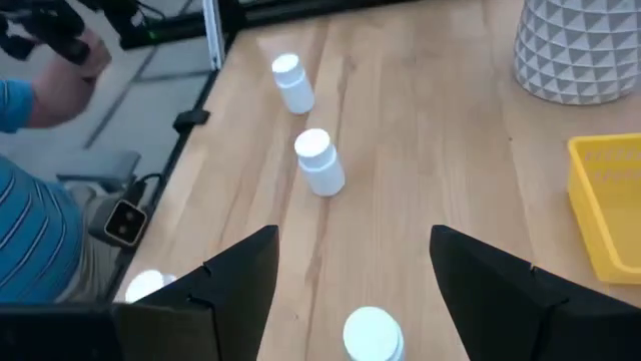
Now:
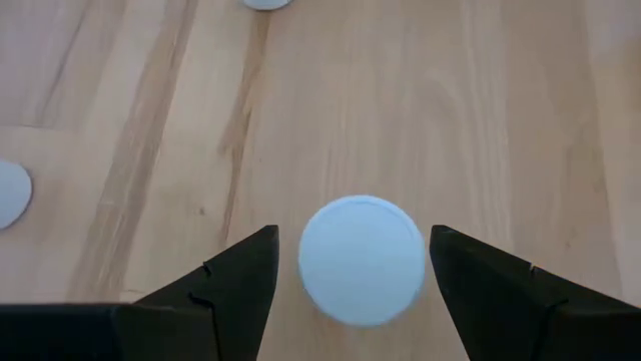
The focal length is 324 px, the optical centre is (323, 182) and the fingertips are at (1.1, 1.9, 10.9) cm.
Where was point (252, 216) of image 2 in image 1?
[324, 319]
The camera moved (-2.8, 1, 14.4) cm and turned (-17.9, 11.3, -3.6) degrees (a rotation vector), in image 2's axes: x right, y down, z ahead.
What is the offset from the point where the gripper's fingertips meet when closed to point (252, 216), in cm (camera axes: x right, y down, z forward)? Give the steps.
In image 1: (324, 319)
Lens distortion: small
With the camera's turn undone = (324, 319) rotated by (17.9, -11.3, 3.6) degrees = (256, 210)
Shift in y = 210 - 216 = -6 px, too small to triangulate
Estimated depth ≈ 16.6 cm
Right of the camera = (x - centre x) * depth / focal length = (252 - 323) * 16.6 / 324 = -3.6 cm
Down from the camera = (y - centre y) * depth / focal length = (216 - 182) * 16.6 / 324 = 1.7 cm
From the fingertips = (right, down, depth) - fingertips = (-3.6, 1.7, 16.6) - (1.1, 1.9, 10.9) = (-4.7, -0.2, 5.7) cm
Is that point where the fingertips would close? no
